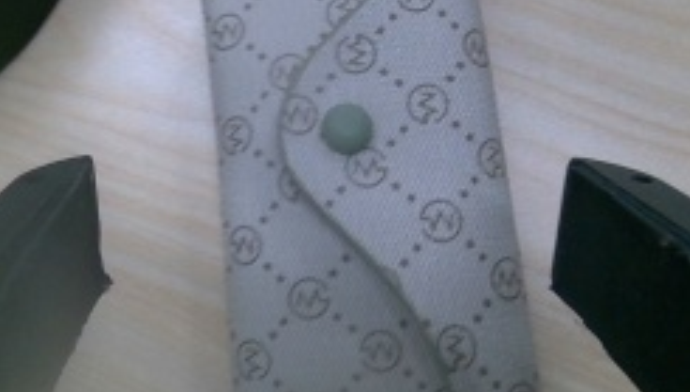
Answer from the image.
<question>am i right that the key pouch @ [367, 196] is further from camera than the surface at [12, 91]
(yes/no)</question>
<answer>No</answer>
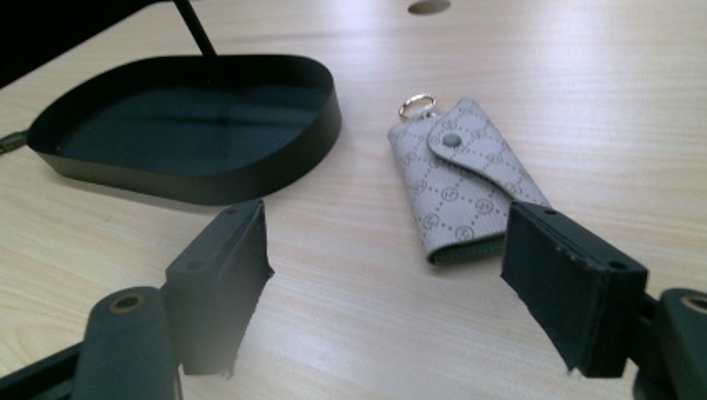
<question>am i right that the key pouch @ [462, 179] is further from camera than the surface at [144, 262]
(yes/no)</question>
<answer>No</answer>
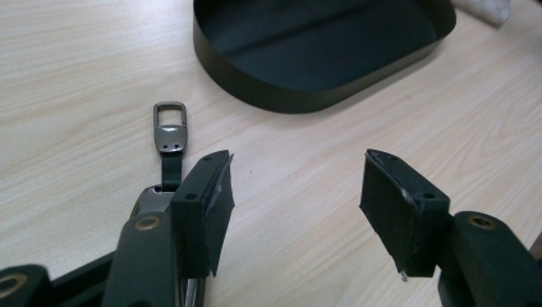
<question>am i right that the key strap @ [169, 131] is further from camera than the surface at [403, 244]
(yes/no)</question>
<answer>Yes</answer>
